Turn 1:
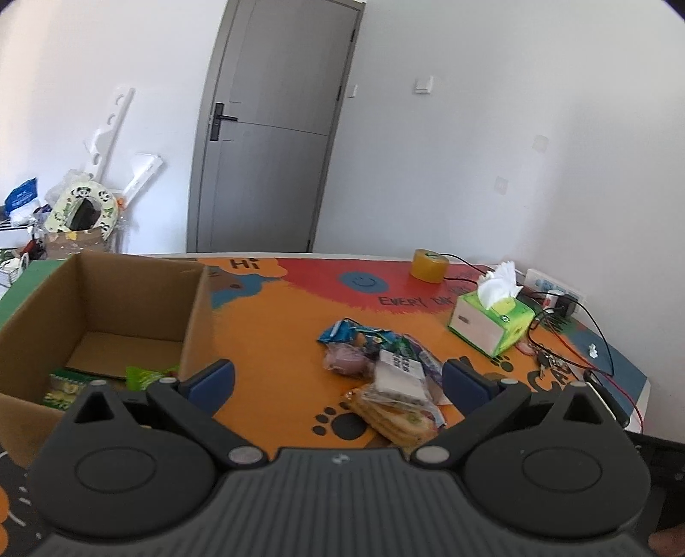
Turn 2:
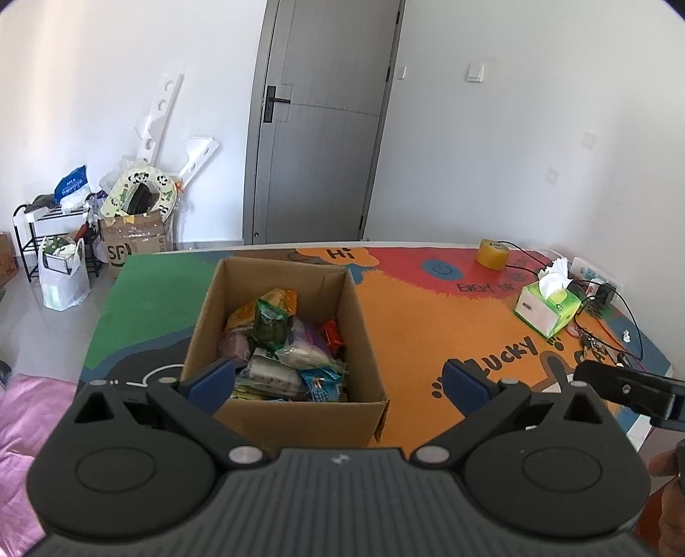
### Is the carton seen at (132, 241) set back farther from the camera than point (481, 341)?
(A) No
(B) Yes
B

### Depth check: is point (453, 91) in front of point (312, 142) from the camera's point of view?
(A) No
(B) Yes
B

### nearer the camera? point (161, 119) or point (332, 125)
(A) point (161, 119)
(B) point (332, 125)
A

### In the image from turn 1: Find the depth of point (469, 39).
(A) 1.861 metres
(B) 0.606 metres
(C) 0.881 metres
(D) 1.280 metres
C

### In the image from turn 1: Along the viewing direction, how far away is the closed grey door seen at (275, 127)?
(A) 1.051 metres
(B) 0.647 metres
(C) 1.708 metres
C

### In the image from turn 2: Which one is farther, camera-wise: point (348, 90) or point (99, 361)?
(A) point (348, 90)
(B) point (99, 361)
A

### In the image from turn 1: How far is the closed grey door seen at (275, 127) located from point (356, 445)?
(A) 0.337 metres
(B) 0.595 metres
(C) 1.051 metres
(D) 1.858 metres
D

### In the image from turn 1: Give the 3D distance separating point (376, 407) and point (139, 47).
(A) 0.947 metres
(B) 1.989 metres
B

